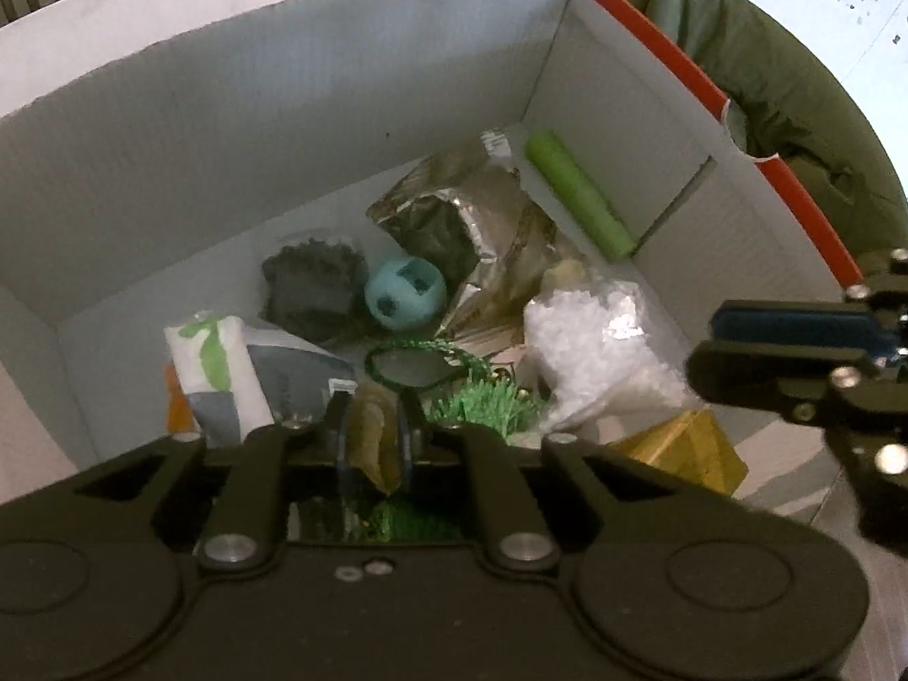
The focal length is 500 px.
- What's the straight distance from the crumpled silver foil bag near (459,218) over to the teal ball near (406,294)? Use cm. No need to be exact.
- ~3cm.
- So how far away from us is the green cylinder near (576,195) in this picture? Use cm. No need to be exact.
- ~24cm.
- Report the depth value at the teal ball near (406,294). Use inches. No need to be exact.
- ~7in.
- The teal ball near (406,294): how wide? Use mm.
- ~31mm.
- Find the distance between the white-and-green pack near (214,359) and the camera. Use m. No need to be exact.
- ~0.14m.
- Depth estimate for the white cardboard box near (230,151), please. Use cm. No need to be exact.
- ~18cm.
